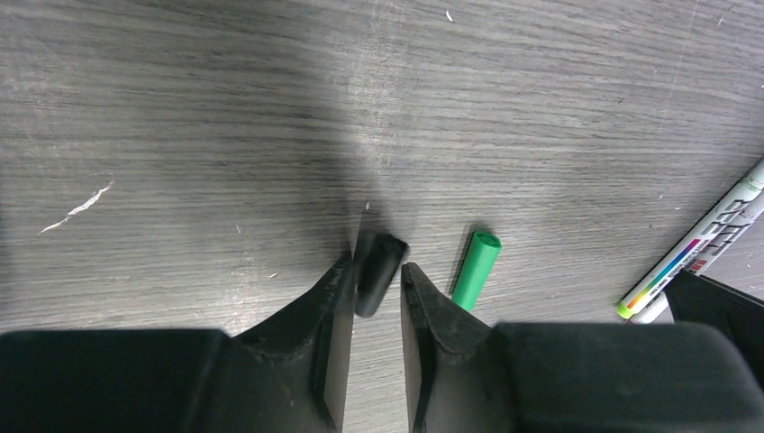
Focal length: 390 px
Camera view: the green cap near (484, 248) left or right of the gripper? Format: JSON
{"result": "right"}
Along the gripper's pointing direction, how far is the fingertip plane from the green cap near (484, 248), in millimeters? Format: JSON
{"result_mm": 8}
